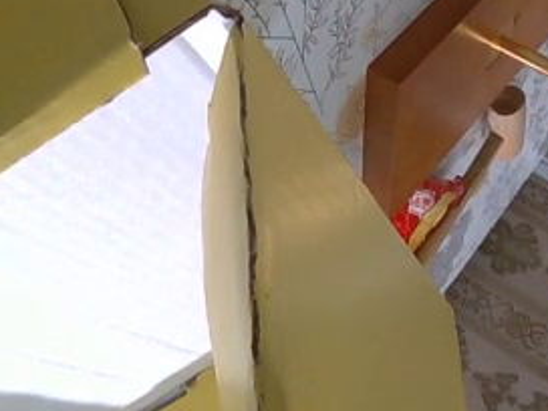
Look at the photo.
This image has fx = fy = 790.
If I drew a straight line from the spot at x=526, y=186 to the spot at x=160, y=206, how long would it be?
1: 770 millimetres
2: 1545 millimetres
1
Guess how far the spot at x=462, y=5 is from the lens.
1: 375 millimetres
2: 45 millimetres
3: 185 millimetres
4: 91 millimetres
1
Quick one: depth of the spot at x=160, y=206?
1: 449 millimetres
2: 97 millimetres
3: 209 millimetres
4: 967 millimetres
3
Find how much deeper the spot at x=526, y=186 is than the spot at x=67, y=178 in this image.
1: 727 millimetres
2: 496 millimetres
1
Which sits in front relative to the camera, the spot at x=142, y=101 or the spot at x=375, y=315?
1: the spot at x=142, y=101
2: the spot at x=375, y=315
2
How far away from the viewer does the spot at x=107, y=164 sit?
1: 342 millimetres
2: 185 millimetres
2
